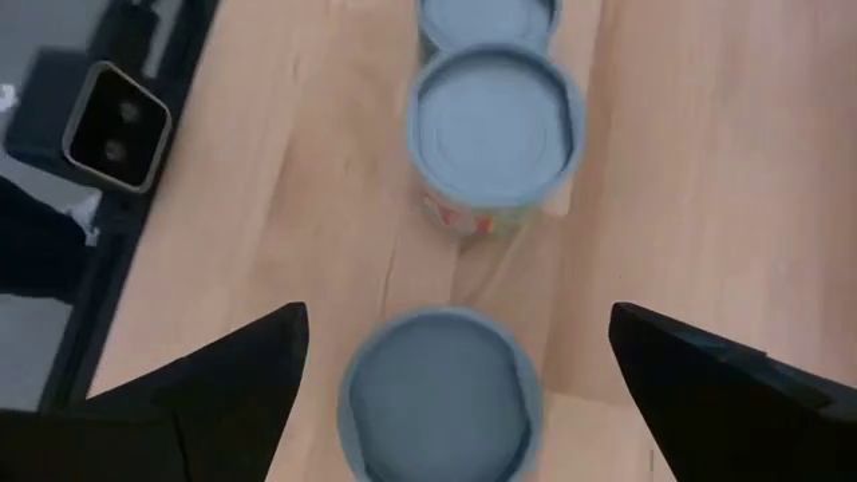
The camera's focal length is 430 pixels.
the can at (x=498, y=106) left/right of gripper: right
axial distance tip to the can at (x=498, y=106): 71mm
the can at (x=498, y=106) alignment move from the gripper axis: 17mm to the right, 48mm up
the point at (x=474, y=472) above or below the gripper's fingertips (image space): below
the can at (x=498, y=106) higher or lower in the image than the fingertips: higher
